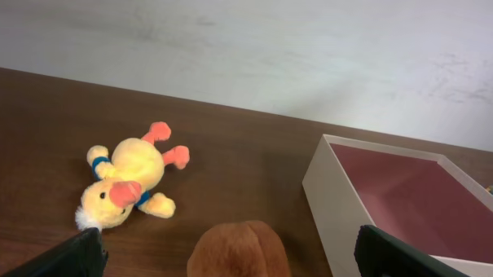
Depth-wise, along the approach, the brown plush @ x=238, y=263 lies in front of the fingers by 6.2 centimeters.
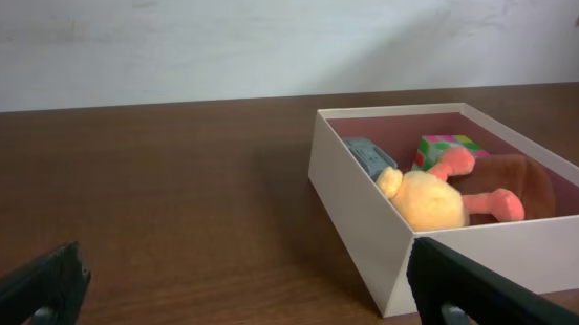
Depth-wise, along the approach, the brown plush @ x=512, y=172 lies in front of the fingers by 18.5 centimeters.
